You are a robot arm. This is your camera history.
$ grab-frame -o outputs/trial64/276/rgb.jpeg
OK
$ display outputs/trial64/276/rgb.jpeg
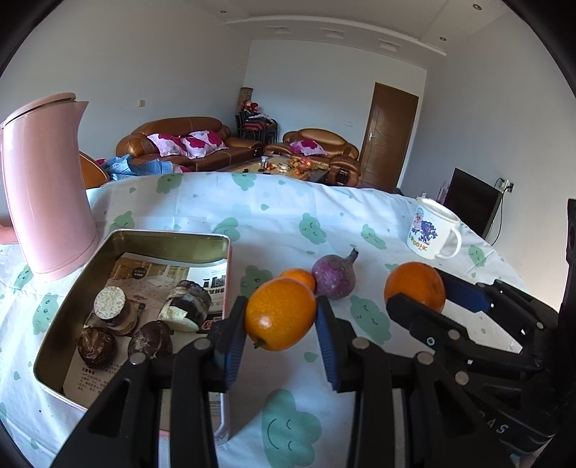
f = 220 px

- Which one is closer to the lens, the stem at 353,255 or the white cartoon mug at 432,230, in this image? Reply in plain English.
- Between the white cartoon mug at 432,230 and the stem at 353,255, the nearer to the camera turns out to be the stem.
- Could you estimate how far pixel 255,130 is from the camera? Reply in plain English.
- The distance between the lens and pixel 255,130 is 3.538 metres.
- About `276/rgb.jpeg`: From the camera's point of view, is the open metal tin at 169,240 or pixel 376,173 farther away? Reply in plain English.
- Depth comparison of pixel 376,173 and the open metal tin at 169,240: the farther is pixel 376,173.
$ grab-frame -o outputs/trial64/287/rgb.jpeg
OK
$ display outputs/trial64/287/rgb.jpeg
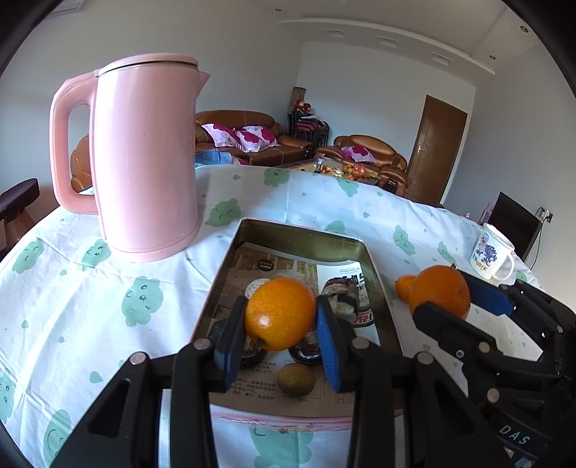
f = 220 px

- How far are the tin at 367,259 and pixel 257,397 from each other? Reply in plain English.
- Straight-line distance, the tin at 367,259 to pixel 257,397: 0.179 metres.
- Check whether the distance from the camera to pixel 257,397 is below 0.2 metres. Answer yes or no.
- Yes.
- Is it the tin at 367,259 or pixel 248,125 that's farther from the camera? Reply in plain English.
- In terms of distance to the camera, between the tin at 367,259 and pixel 248,125 the larger belongs to pixel 248,125.
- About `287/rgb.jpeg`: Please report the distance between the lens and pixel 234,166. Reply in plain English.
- Pixel 234,166 sits 0.370 metres from the camera.
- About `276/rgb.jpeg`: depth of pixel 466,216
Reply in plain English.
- The distance between the camera and pixel 466,216 comes out to 1.262 metres.
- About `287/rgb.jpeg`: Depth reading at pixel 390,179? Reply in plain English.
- The range from the camera to pixel 390,179 is 2.908 metres.
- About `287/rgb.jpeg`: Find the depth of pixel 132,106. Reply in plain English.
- The camera is separated from pixel 132,106 by 0.136 metres.
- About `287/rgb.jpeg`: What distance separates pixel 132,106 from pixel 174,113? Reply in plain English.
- distance from pixel 132,106 to pixel 174,113 is roughly 0.046 metres
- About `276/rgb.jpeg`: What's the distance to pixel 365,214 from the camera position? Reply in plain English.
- Seen from the camera, pixel 365,214 lies at a depth of 0.408 metres.
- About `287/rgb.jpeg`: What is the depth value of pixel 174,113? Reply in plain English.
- Looking through the camera, pixel 174,113 is about 0.171 metres away.
